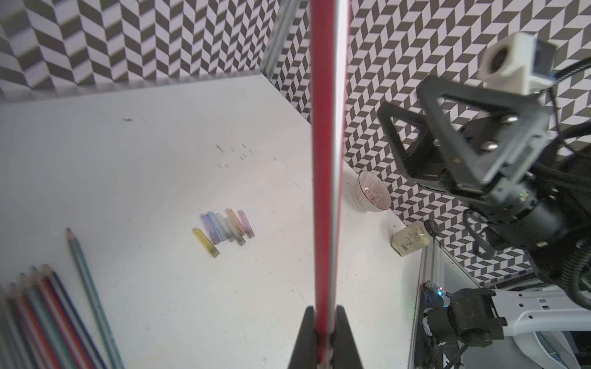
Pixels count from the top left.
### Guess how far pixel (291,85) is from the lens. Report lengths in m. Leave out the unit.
0.675

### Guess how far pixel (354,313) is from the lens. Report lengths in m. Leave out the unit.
0.391

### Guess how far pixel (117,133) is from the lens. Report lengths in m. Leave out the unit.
0.325

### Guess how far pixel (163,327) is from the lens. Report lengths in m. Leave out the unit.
0.241

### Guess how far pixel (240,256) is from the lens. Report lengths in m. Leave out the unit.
0.330

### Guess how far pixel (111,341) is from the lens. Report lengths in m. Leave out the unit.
0.215

